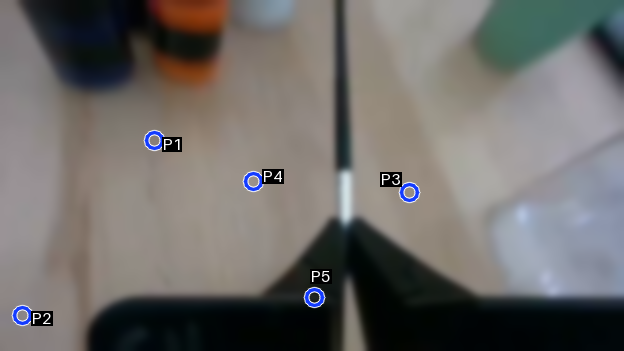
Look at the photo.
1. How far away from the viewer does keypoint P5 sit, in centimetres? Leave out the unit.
3.6
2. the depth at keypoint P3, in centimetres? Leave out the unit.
18.4
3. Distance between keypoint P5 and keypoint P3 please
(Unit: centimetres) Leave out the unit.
15.8
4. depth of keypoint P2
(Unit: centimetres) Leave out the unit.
10.5
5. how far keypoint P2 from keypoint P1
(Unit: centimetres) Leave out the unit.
7.8
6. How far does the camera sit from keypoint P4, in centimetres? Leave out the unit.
15.3
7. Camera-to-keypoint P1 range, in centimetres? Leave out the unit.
14.5
